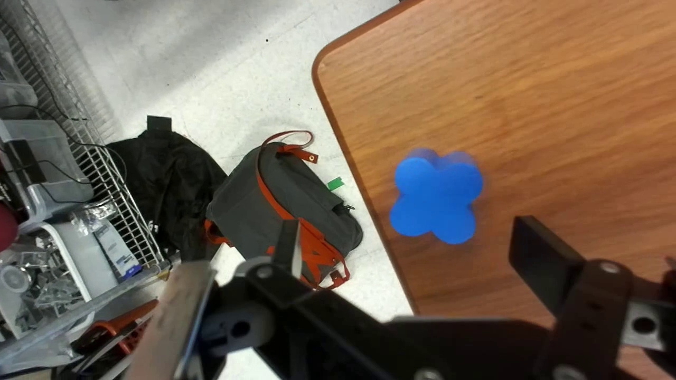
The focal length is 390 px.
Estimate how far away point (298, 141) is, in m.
0.989
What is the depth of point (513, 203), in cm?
20.1
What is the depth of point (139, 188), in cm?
110.9
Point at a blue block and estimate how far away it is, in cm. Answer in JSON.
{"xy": [435, 200], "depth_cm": 16.8}
